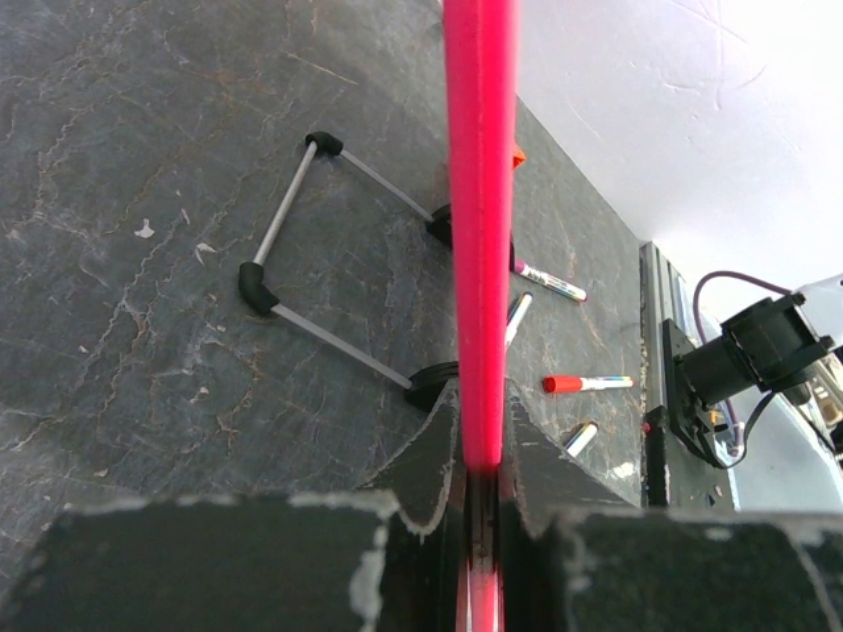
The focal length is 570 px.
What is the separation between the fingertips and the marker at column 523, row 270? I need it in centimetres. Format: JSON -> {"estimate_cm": 33.5}
